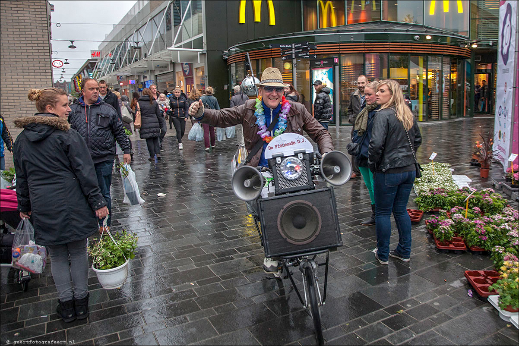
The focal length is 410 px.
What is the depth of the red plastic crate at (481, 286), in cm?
384.4
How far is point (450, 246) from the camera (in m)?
4.738
